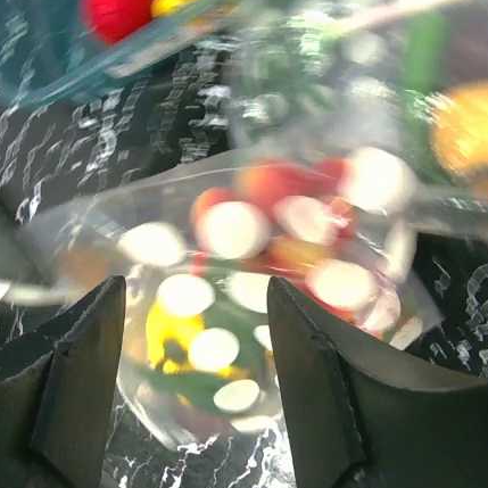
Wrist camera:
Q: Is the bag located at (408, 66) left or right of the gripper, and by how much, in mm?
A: right: 167 mm
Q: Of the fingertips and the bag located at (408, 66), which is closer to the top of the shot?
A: the bag located at (408, 66)
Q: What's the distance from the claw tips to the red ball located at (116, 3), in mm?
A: 353 mm
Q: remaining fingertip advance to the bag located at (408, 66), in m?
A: 0.239 m
